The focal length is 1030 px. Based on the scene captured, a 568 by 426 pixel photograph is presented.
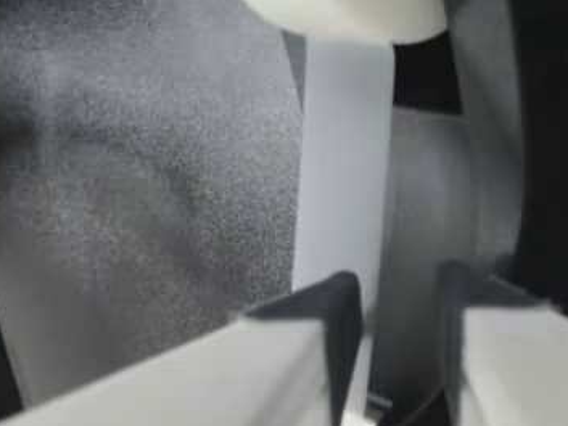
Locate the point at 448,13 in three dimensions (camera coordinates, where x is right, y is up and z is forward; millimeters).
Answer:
(24, 29, 149)

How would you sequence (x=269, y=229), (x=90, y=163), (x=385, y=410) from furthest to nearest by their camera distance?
(x=90, y=163) > (x=269, y=229) > (x=385, y=410)

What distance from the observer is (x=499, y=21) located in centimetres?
14.4

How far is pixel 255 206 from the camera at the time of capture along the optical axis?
275mm

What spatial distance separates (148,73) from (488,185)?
0.506 feet

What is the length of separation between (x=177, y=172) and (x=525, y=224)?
0.159m

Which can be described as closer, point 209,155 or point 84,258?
point 209,155

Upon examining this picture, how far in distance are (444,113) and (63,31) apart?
0.606 feet

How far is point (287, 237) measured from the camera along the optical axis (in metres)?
0.269

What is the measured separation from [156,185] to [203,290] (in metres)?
0.034

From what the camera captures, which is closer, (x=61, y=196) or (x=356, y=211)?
(x=356, y=211)

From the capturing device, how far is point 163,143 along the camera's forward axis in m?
0.299

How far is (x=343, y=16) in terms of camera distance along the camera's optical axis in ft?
0.489

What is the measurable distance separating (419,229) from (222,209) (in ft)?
0.386

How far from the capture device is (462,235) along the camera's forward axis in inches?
6.68

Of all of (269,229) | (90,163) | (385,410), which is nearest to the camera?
(385,410)

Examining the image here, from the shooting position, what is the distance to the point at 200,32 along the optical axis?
26.7 centimetres

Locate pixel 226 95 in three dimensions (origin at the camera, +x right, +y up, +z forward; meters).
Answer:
(-0.015, 0.030, 0.268)

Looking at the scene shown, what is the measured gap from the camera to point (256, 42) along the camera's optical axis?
0.250 meters

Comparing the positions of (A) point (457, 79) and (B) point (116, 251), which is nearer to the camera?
(A) point (457, 79)

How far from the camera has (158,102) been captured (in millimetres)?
294

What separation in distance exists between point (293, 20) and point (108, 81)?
0.164 metres

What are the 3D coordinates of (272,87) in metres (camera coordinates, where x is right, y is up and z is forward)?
(-0.003, 0.030, 0.252)
